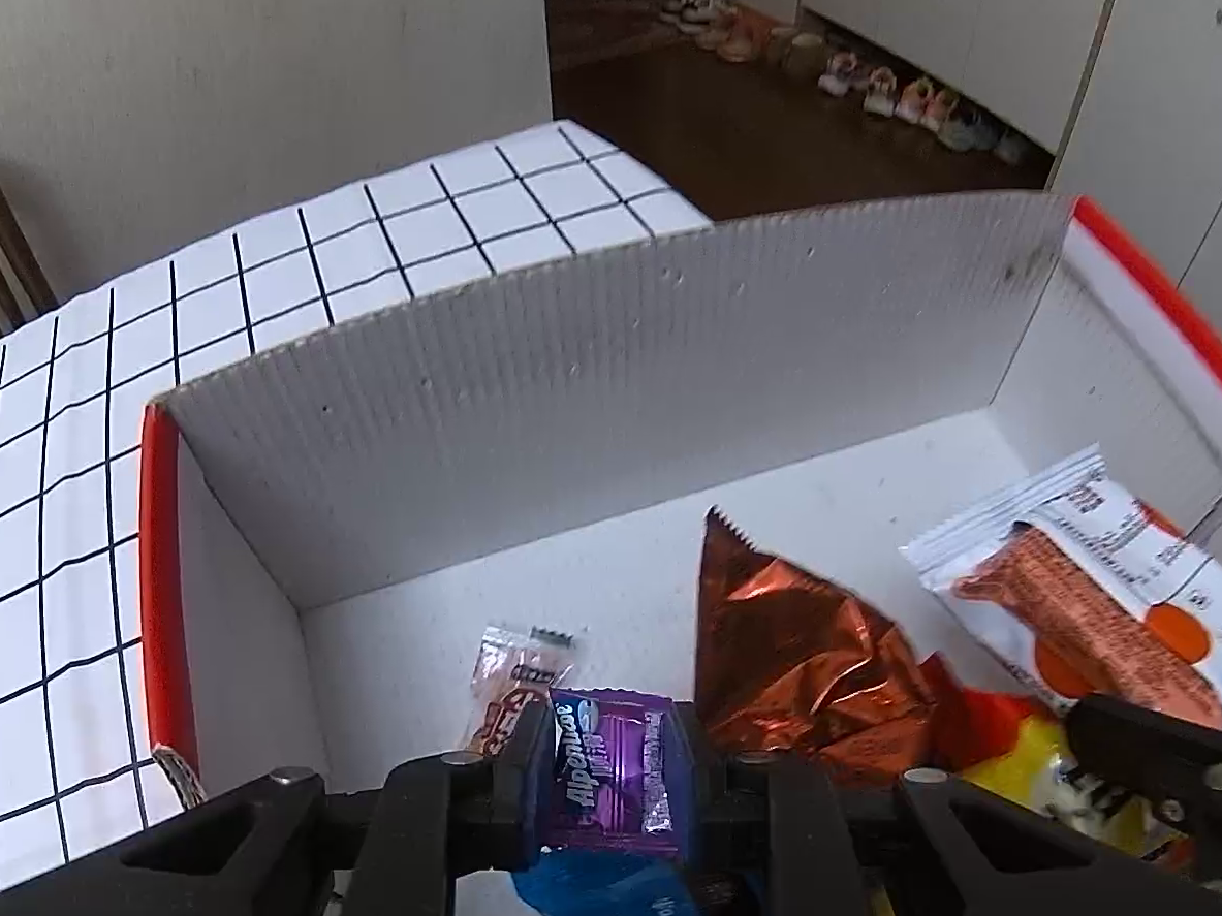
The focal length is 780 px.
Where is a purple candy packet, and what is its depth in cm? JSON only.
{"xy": [613, 735], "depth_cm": 13.1}
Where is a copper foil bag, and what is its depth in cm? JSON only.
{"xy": [808, 670], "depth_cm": 17.2}
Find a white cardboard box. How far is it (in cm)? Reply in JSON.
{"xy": [521, 447], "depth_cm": 21.5}
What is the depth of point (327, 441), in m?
0.19
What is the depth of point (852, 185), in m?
1.65
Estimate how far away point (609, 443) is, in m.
0.23
